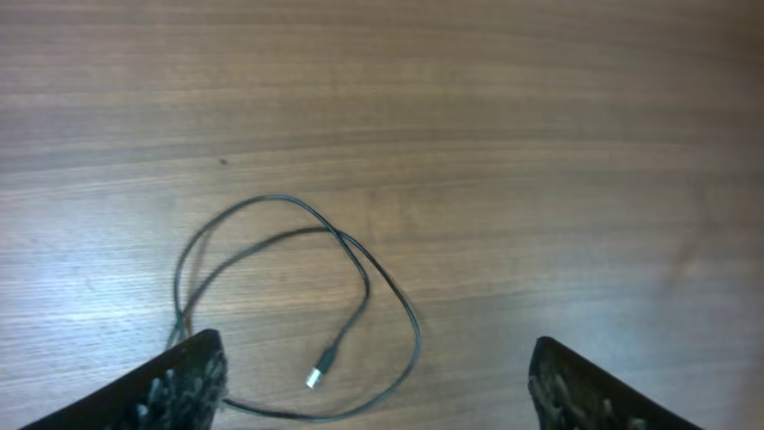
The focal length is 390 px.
Question: With respect to the gripper, is the metal connector located on the left or on the right?
Answer: Left.

Question: In the direction the gripper is pointing, how far off is the metal connector?
Answer: Roughly 13.9 cm.

Question: in gripper frame, up/down to the metal connector?
Answer: Down: 16.8 cm.

